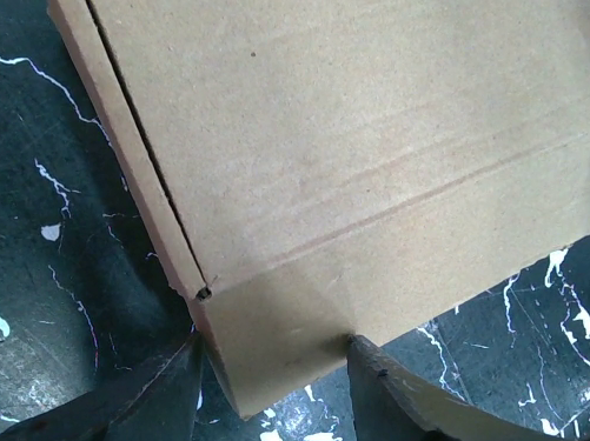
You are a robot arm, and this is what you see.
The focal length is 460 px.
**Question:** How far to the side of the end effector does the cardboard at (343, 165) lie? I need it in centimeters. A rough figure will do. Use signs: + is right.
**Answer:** +2

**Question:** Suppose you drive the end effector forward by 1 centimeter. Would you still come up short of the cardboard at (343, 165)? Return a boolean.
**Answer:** true

